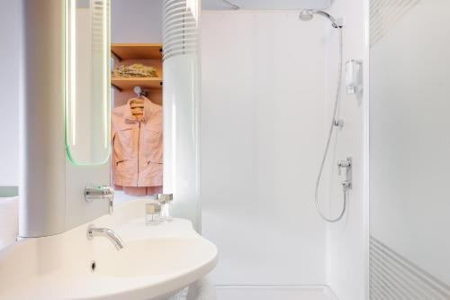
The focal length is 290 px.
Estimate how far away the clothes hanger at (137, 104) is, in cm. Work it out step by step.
Endpoints: (138, 86), (135, 119)
True size ≈ 21.4 cm
Size in the image = √((138 - 135)² + (119 - 86)²) = 33 px
Depth = focal length · true size / size in the image = 290 · 21.4 / 33 = 188.1 cm
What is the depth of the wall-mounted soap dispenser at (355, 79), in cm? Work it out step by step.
Endpoints: (354, 59), (353, 94)
True size ≈ 20.4 cm
Size in the image = √((354 - 353)² + (94 - 59)²) = 35 px
Depth = focal length · true size / size in the image = 290 · 20.4 / 35 = 169.0 cm
